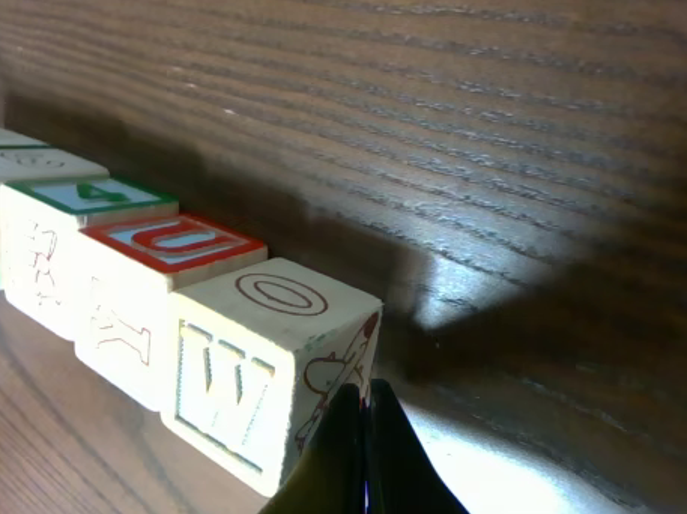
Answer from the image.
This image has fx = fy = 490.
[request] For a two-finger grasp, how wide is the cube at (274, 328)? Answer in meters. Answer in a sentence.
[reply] The true width of the cube at (274, 328) is 0.032 metres.
